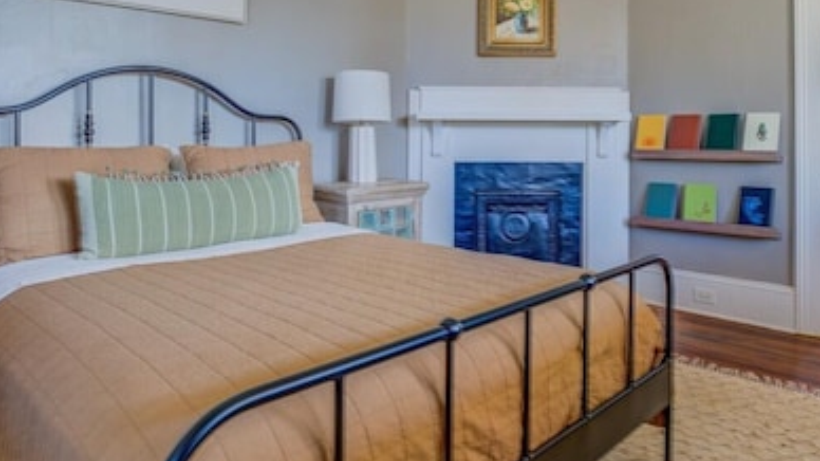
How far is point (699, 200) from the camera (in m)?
3.834
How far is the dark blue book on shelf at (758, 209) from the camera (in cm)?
360.4
